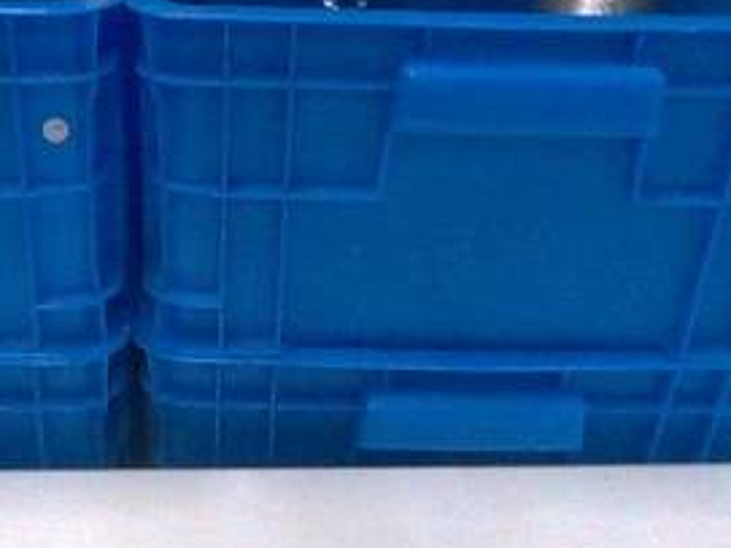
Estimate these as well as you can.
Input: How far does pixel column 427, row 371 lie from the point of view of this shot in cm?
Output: 51.2
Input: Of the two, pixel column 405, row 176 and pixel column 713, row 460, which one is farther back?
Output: pixel column 713, row 460
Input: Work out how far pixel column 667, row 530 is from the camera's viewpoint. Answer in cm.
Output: 49.4
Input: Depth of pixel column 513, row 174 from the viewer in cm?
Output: 47.0
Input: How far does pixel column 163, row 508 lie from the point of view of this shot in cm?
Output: 47.3
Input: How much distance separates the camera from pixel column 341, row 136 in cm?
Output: 45.1
